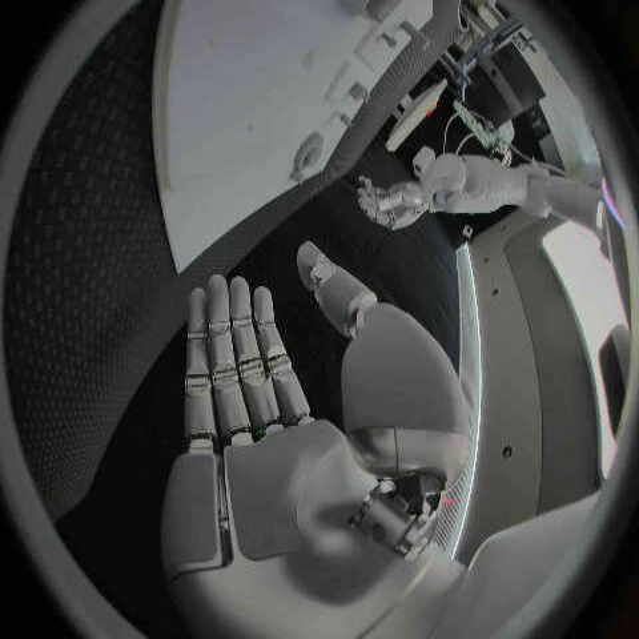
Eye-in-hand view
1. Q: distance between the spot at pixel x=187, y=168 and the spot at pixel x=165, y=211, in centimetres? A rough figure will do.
Around 3 centimetres.
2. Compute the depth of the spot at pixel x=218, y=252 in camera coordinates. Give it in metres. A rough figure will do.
Maybe 0.26 metres.
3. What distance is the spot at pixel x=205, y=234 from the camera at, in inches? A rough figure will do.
The spot at pixel x=205, y=234 sits about 7 inches away.
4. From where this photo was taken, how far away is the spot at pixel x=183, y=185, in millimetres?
The spot at pixel x=183, y=185 sits about 110 millimetres away.
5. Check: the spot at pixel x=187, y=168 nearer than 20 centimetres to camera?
Yes.
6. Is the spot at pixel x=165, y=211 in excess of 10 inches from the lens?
No.
